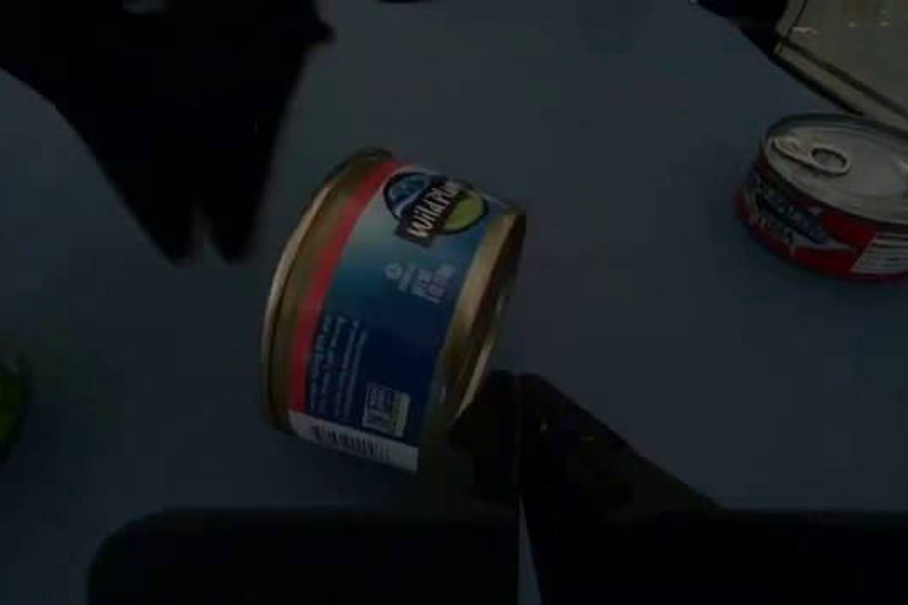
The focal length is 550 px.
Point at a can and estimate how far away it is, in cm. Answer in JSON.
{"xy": [395, 274], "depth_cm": 12.4}
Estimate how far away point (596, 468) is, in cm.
6.7
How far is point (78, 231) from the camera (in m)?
0.239
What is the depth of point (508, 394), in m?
0.094
